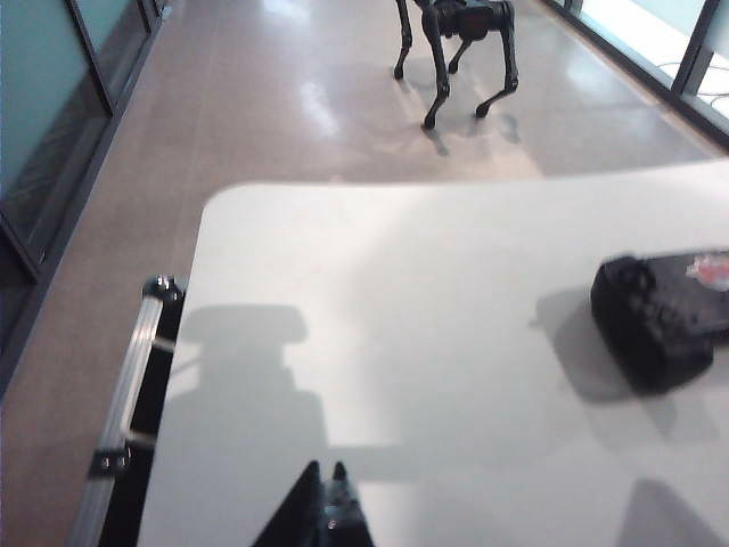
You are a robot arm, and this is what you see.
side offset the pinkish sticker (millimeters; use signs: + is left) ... -268
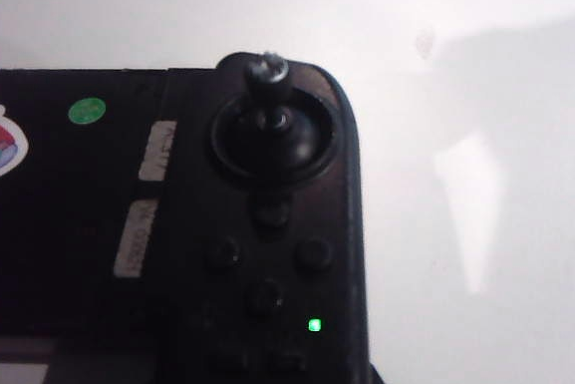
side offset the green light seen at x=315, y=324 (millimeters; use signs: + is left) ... -10
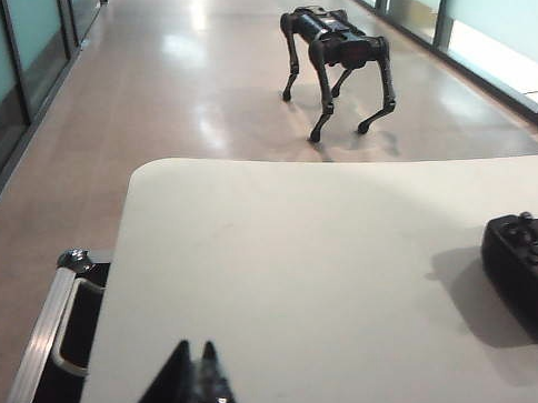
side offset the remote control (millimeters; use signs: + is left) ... -229
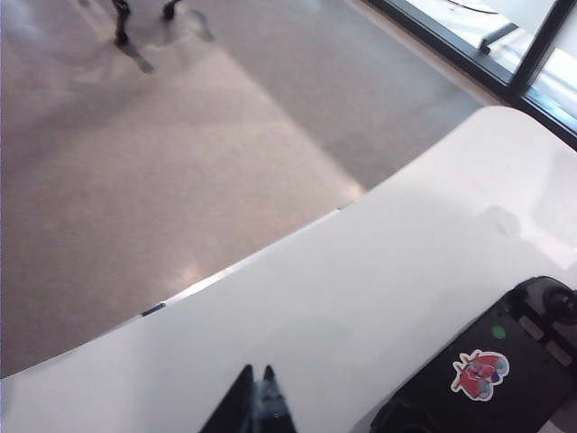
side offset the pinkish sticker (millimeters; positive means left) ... -147
